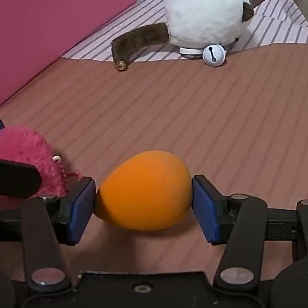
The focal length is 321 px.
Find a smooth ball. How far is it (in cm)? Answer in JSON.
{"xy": [143, 190], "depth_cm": 12.9}
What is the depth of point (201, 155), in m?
0.211
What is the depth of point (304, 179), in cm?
18.8
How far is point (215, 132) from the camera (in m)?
0.226
